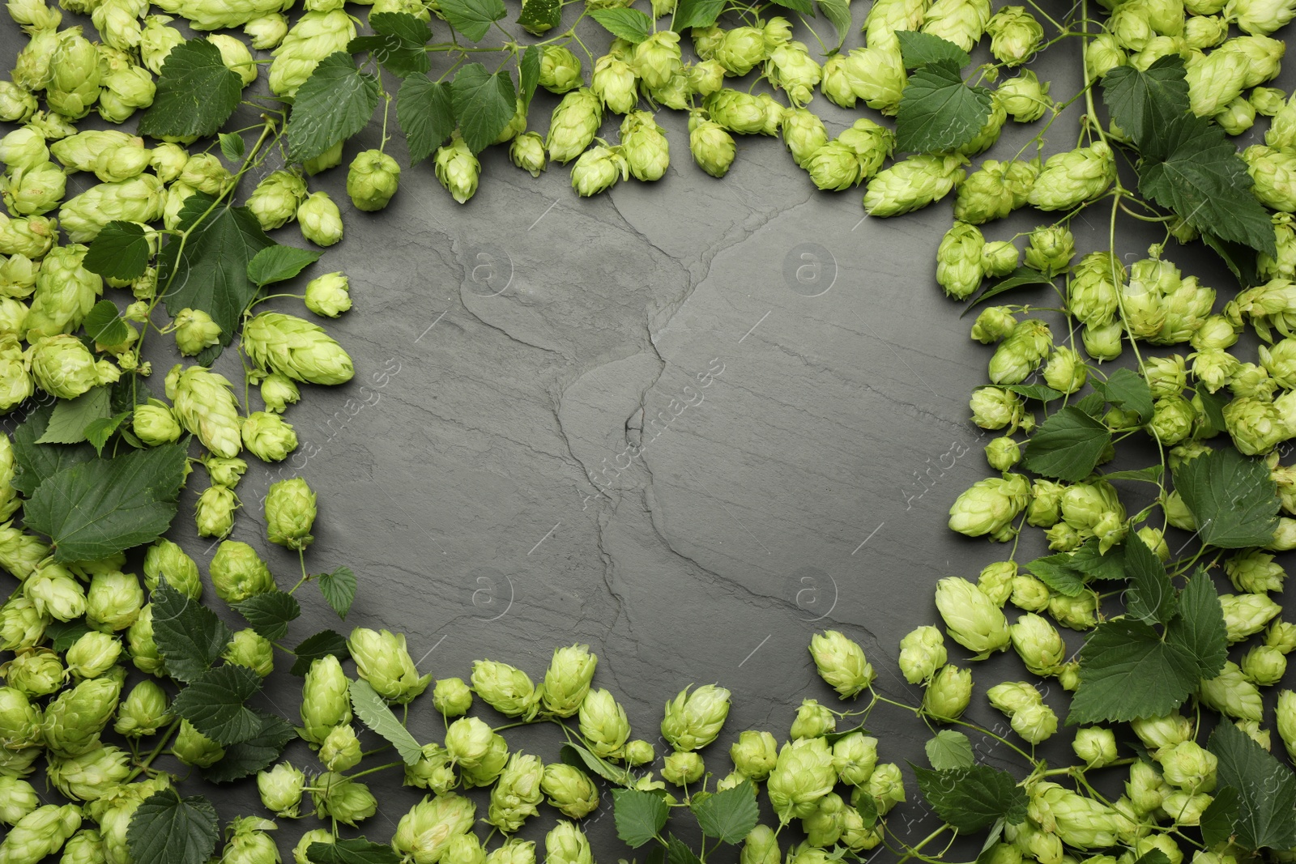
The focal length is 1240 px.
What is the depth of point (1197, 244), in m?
0.498
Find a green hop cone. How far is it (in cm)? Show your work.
Location: (296, 350)
Edge pixels: (244, 330), (354, 372)
Size in the image = sqrt((354 - 244)^2 + (372 - 330)^2) = 118 px
True size ≈ 4.5 cm
Distance = focal length * true size / size in the image = 1240 * 4.5 / 118 = 47.3 cm
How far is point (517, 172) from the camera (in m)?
0.497
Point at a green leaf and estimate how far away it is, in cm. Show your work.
Location: (109, 503)
Edge pixels: (32, 530), (183, 473)
Size in the image = sqrt((183 - 32)^2 + (530 - 473)^2) = 161 px
True size ≈ 6.0 cm
Distance = focal length * true size / size in the image = 1240 * 6.0 / 161 = 46.2 cm
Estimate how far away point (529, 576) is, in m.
0.481
